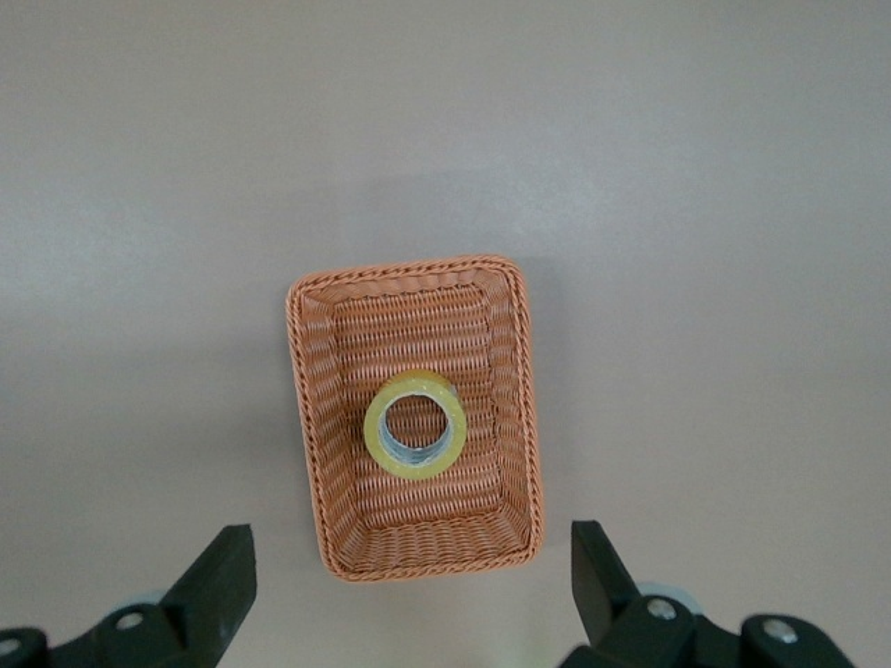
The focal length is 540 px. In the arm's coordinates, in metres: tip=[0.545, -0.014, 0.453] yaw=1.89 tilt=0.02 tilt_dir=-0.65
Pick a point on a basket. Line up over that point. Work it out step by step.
Basket: pixel (450, 316)
Going straight down, the gripper lands at: (443, 337)
Error right in the picture ~ 0.008 m
Error up in the picture ~ 0.024 m
Picture right, in the arm's axes = (cos(yaw), sin(yaw)) = (cos(1.89), sin(1.89)) = (-0.314, 0.949)
Picture up, in the arm's axes = (-sin(yaw), cos(yaw)) = (-0.949, -0.314)
Move = error right * picture right + error up * picture up = 0.008 * (-0.314, 0.949) + 0.024 * (-0.949, -0.314) = (-0.025, 0.000) m
New position = tip + move = (0.545, -0.014) + (-0.025, 0.000) = (0.520, -0.014) m
Distance to move = sqrt((-0.025)**2 + 0.000**2) = 0.025 m
Lined up already (within 0.02 m)? 0.025 >= 0.02, so no
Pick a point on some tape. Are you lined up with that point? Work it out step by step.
Tape: pixel (425, 462)
Going straight down, the gripper lands at: (443, 337)
Error right in the picture ~ -0.021 m
Error up in the picture ~ -0.129 m
Picture right, in the arm's axes = (cos(yaw), sin(yaw)) = (cos(1.89), sin(1.89)) = (-0.314, 0.949)
Picture up, in the arm's axes = (-sin(yaw), cos(yaw)) = (-0.949, -0.314)
Move = error right * picture right + error up * picture up = -0.021 * (-0.314, 0.949) + (-0.129) * (-0.949, -0.314) = (0.129, 0.021) m
New position = tip + move = (0.545, -0.014) + (0.129, 0.021) = (0.674, 0.007) m
Distance to move = sqrt(0.129**2 + 0.021**2) = 0.131 m
Lined up (within 0.02 m)? 0.131 >= 0.02, so no
